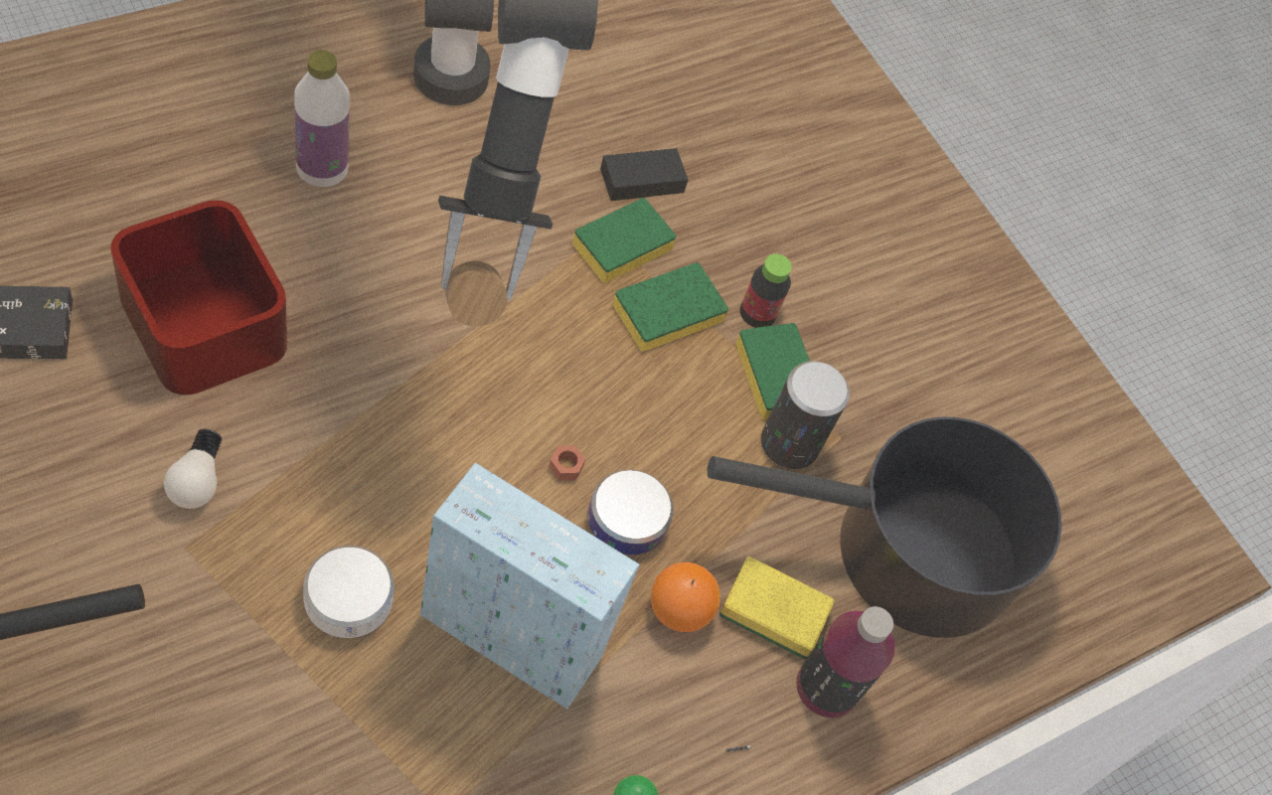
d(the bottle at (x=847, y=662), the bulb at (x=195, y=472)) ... 0.6 m
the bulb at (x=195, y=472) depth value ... 1.5 m
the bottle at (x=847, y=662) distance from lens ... 1.4 m
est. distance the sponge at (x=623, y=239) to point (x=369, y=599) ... 0.5 m
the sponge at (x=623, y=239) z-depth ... 1.7 m
